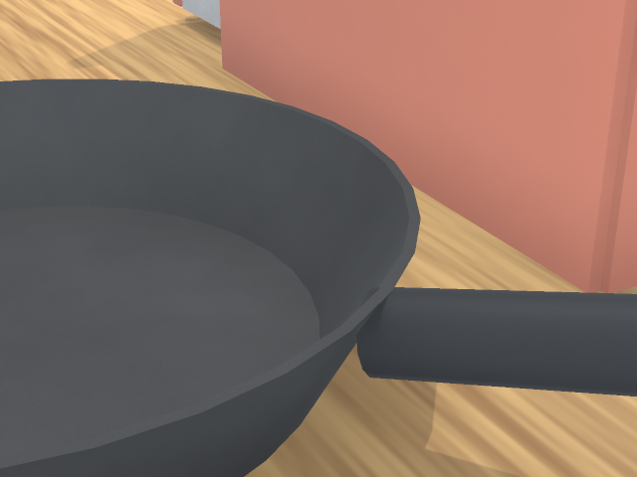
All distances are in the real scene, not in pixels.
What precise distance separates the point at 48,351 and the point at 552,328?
5.80 inches

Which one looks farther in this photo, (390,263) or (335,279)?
(335,279)

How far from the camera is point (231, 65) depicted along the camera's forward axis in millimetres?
549

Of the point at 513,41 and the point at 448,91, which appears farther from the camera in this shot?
the point at 448,91

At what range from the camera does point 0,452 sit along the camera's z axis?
9.77 inches

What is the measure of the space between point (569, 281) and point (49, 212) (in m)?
0.188

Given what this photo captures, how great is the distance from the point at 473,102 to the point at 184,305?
12.7 centimetres

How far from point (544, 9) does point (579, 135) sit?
41 millimetres

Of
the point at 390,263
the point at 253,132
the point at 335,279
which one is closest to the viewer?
the point at 390,263

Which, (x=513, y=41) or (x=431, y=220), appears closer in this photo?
(x=513, y=41)

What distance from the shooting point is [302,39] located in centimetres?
46.9

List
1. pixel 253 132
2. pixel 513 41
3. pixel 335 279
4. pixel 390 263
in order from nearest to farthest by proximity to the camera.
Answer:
pixel 390 263, pixel 335 279, pixel 513 41, pixel 253 132

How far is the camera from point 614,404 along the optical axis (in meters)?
0.273

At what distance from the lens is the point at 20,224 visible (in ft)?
1.206

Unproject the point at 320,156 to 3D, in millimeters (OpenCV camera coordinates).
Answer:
(1, -27, 340)

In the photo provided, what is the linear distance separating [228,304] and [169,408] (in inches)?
2.21

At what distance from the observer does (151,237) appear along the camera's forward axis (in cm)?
35.8

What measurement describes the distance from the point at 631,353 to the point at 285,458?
90 mm

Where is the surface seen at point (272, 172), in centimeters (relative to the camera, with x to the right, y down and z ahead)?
(-1.6, -2.3, 35.5)

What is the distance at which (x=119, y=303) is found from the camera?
0.315 meters

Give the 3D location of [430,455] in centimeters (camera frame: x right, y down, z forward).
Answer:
(2.8, 5.4, 25.3)

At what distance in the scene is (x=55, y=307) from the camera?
1.025 ft

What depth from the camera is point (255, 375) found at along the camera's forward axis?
27.9 cm
